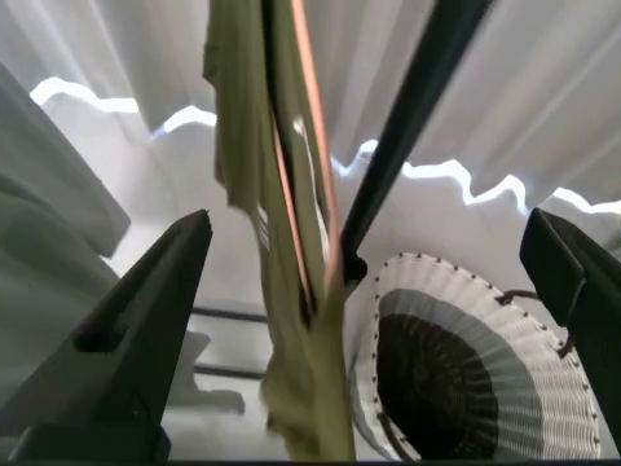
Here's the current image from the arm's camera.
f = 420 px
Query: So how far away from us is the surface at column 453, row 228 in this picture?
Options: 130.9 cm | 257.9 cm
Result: 130.9 cm
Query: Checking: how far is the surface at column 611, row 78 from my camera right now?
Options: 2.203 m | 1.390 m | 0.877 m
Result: 0.877 m
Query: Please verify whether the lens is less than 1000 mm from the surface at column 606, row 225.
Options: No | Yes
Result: No
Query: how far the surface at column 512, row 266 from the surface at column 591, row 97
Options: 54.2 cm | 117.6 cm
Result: 54.2 cm
